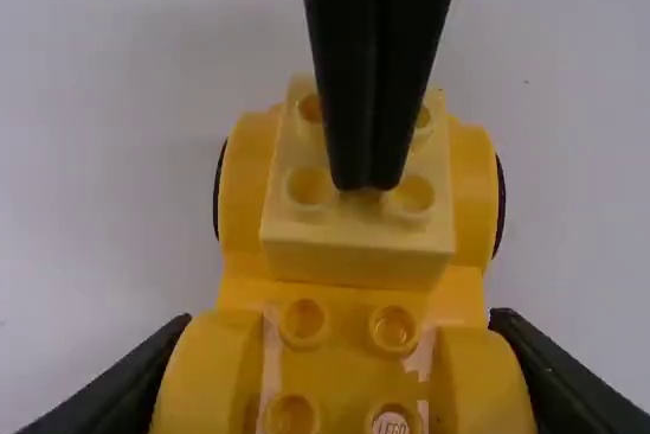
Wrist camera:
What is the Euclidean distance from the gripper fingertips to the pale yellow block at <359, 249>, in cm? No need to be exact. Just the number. 3
